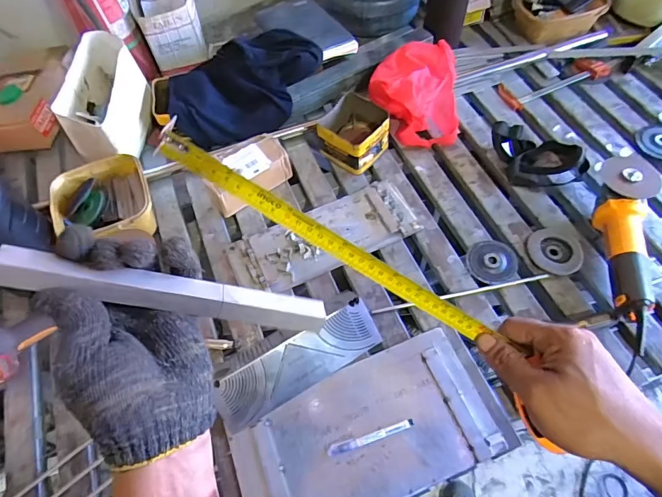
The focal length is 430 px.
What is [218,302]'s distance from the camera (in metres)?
0.331

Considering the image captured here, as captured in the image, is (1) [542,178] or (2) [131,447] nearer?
(2) [131,447]

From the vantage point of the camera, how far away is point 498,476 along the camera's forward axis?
1.356 m

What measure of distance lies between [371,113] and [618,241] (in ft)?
1.717

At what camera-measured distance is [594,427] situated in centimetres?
30.4

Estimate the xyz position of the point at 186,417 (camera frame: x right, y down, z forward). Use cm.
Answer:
(-10.1, 11.8, 29.9)

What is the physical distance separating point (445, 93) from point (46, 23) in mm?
955

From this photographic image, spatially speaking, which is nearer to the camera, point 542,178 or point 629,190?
point 629,190

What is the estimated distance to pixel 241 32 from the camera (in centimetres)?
114.3

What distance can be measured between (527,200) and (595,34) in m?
0.509

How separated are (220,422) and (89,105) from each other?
69.4 cm

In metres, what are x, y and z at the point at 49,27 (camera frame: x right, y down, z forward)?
(-0.676, -0.532, 1.028)

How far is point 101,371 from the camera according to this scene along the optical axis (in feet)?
0.894

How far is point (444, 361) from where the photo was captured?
2.236ft

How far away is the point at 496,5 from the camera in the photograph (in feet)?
3.440

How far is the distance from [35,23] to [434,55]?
93.8cm

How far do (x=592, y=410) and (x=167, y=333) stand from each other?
311 mm

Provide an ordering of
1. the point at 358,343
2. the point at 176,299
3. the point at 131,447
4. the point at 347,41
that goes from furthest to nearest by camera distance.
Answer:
the point at 347,41 → the point at 358,343 → the point at 176,299 → the point at 131,447

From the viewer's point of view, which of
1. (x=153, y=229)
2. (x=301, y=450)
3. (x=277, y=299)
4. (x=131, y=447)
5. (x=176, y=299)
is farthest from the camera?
(x=153, y=229)

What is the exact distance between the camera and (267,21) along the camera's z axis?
95.3cm

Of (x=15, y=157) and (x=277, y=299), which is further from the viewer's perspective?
(x=15, y=157)

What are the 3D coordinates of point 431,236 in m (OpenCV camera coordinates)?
(0.192, -0.024, 0.815)

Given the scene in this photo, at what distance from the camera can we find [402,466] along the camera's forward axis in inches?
24.46
